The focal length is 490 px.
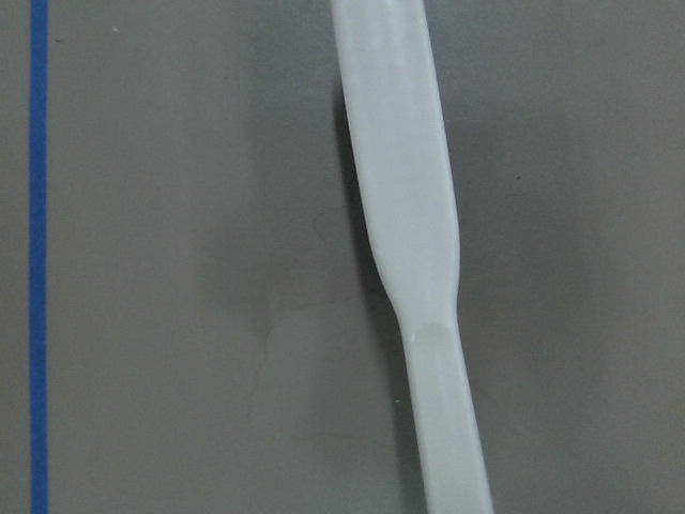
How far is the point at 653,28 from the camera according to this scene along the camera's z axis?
9.92 inches

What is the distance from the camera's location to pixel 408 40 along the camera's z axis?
22.1 centimetres

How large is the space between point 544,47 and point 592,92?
34mm

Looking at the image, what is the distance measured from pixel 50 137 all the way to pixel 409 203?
204 millimetres

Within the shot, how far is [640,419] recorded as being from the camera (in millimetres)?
256

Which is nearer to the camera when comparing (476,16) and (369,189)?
(369,189)

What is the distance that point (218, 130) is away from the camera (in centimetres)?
26.7

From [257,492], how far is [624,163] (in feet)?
0.855

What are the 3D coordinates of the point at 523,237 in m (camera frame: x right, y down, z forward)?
(0.094, -0.009, 0.258)

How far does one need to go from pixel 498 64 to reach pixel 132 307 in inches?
9.25

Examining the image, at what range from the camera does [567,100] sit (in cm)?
25.5

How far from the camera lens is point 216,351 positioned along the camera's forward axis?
0.270 metres

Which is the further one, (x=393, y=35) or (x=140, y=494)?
(x=140, y=494)

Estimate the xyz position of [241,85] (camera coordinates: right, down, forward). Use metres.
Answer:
(-0.055, -0.091, 0.266)

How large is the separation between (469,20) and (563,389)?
19.8 cm

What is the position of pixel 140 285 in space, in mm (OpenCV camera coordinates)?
(-111, 16, 272)

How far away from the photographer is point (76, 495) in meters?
0.275

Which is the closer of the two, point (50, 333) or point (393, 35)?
point (393, 35)

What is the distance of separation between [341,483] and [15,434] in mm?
185

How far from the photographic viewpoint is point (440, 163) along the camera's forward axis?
219 mm

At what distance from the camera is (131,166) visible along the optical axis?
0.271 metres
